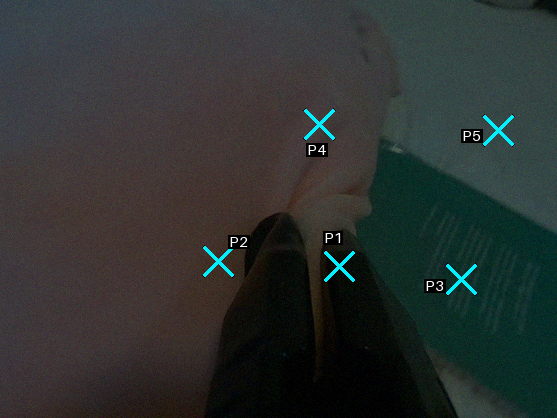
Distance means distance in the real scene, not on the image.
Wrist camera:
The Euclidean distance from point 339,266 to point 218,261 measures four centimetres.
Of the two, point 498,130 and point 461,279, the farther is point 498,130.
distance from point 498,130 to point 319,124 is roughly forty-two centimetres
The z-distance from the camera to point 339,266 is seven centimetres.
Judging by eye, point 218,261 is nine centimetres from the camera.
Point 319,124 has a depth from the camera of thirteen centimetres.
